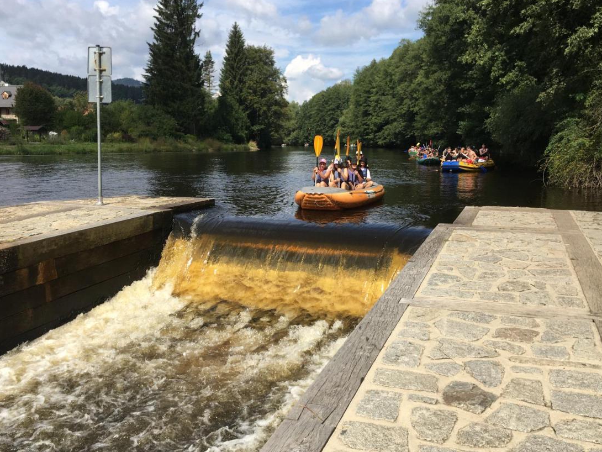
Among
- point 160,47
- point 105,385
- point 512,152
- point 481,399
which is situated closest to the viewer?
point 481,399

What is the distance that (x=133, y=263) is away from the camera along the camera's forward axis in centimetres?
829

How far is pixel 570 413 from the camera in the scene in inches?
115

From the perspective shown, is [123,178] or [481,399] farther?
[123,178]

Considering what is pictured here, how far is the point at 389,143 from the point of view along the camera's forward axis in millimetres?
64087

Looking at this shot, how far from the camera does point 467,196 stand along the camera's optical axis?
1664 centimetres

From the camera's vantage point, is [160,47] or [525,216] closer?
[525,216]

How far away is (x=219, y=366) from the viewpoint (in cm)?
553

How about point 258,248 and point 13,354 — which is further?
point 258,248

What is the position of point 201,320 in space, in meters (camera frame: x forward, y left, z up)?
(6.97, 1.39, -1.32)

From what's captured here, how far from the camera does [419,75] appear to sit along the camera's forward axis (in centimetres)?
4193

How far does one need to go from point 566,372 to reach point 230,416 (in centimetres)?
279

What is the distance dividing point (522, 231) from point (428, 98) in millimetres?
31273

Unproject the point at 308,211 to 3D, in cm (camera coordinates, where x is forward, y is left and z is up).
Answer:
(1211, -18, 34)

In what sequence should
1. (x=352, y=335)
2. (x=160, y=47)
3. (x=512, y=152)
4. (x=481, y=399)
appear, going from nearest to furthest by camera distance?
(x=481, y=399) < (x=352, y=335) < (x=512, y=152) < (x=160, y=47)

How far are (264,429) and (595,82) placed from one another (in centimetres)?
1624

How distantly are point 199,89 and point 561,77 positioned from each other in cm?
4263

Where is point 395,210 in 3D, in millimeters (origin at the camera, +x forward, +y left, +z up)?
(13376, -2507, 418)

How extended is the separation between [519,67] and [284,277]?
18.5 m

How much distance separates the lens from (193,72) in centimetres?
5243

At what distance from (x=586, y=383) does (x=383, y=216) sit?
9.01m

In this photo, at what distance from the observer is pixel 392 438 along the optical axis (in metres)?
2.72

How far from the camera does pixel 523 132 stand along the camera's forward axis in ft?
71.7
